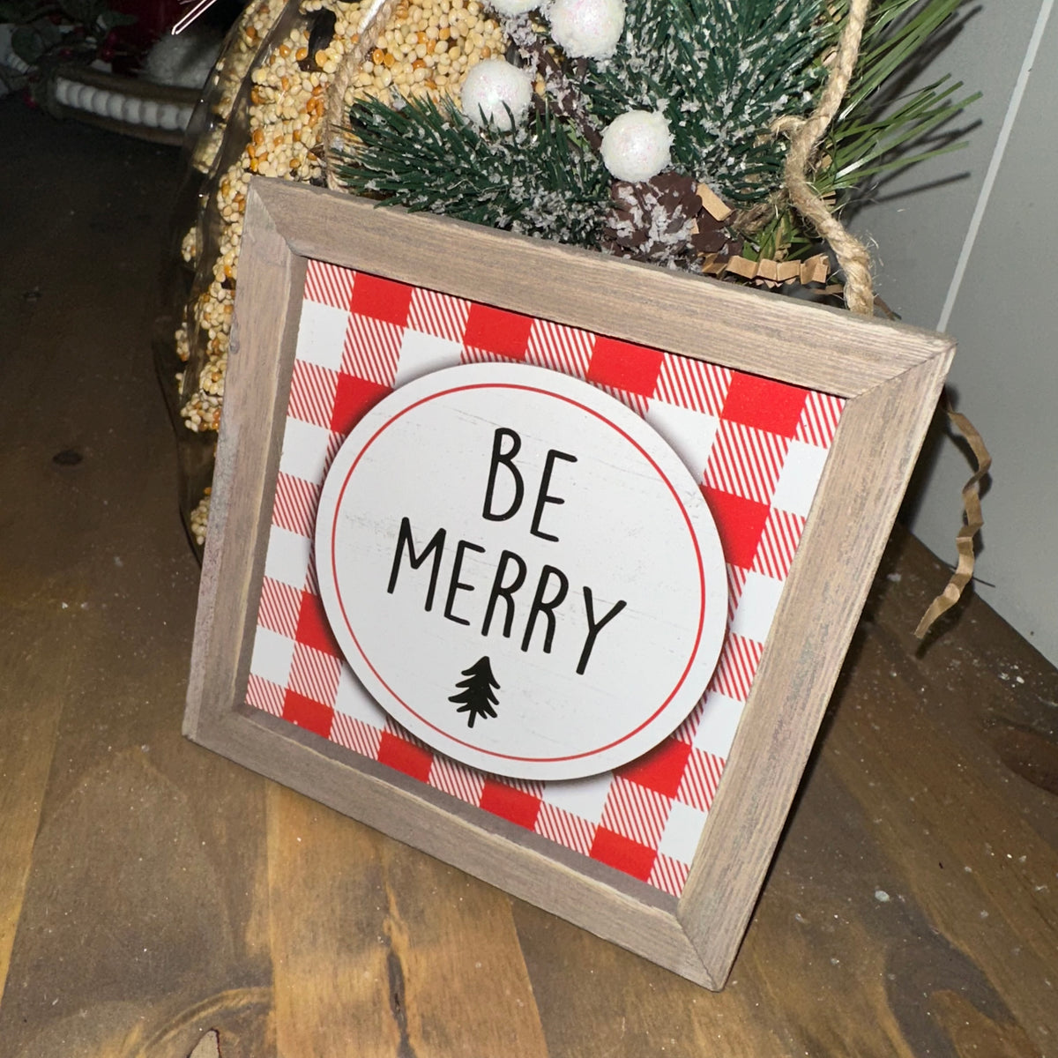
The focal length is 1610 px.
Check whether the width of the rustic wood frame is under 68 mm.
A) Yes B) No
B) No
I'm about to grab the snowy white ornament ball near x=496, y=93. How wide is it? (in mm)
16 mm
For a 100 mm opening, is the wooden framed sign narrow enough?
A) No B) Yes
A) No
